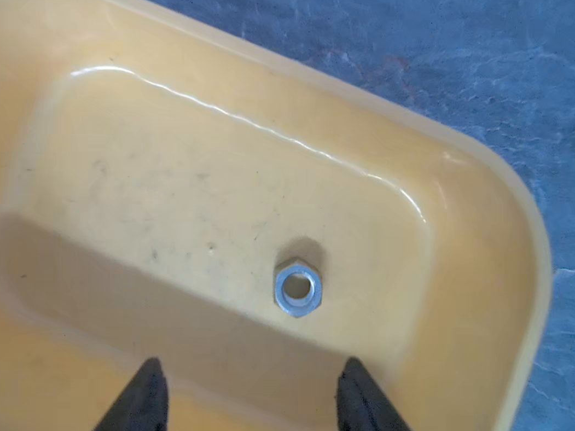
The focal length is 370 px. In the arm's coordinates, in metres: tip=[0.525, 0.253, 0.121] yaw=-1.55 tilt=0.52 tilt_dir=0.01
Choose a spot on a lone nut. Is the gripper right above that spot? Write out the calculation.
Lone nut: at (298, 289)
Going straight down, the gripper lands at: (248, 292)
Error right in the image: about 0.025 m
Error up in the image: about 0.001 m
Image right, in the arm's axes = (cos(yaw), sin(yaw)) = (cos(-1.55), sin(-1.55)) = (0.021, -1.000)
Image up, in the arm's axes = (-sin(yaw), cos(yaw)) = (1.000, 0.021)
Move = error right * image right + error up * image up = 0.025 * (0.021, -1.000) + 0.001 * (1.000, 0.021) = (0.002, -0.025) m
Target = tip + move = (0.525, 0.253) + (0.002, -0.025) = (0.527, 0.228) m
Distance to move = sqrt(0.002^2 + (-0.025)^2) = 0.025 m
Lined up (within 0.02 m)? 0.025 >= 0.02, so no
